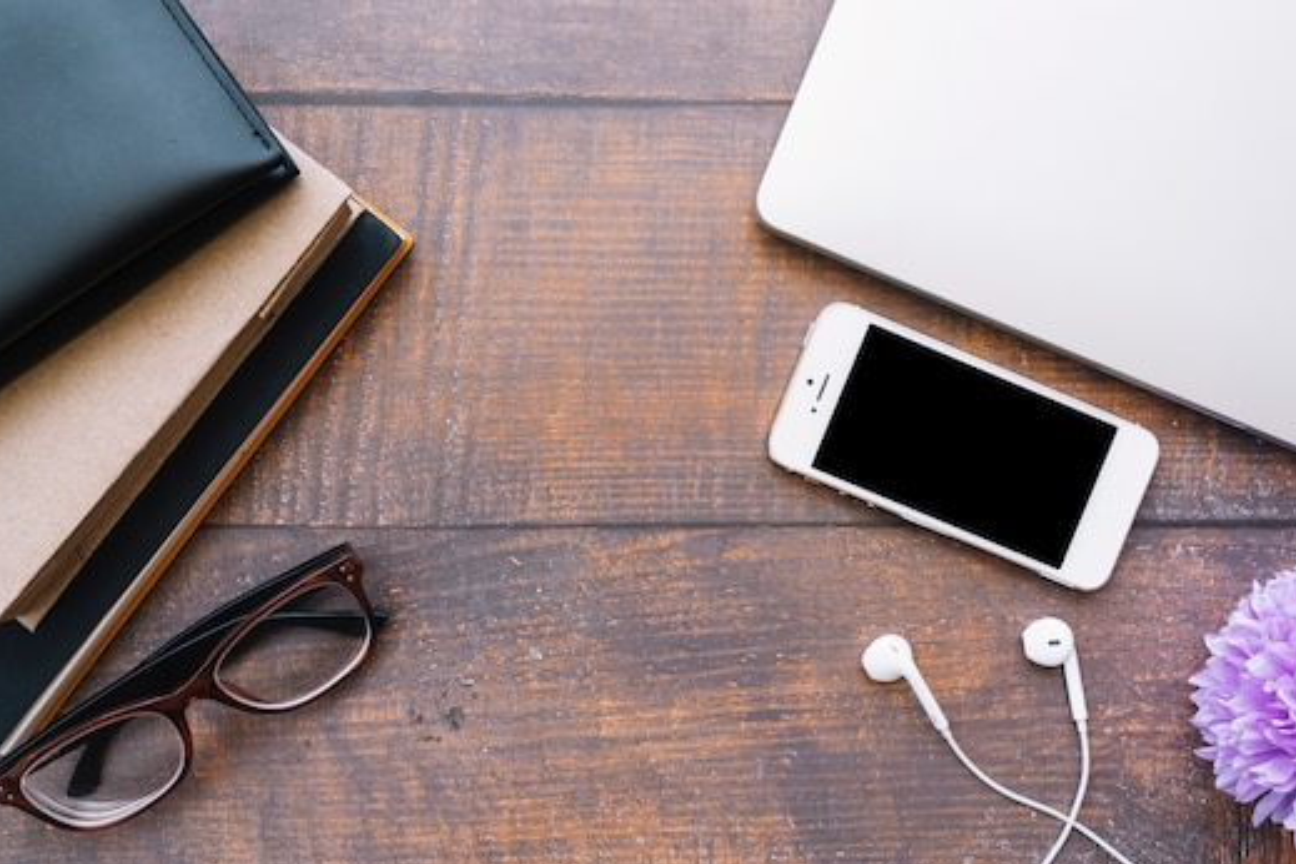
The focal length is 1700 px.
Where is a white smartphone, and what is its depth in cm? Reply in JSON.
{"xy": [965, 448], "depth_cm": 57.0}
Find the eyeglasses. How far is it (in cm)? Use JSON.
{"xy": [178, 675], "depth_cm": 54.3}
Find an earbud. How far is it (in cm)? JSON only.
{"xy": [1057, 655], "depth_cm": 56.7}
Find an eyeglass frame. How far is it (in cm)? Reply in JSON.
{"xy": [188, 680], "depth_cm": 54.8}
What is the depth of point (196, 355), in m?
0.523
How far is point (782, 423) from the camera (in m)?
0.572
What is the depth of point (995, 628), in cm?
57.9
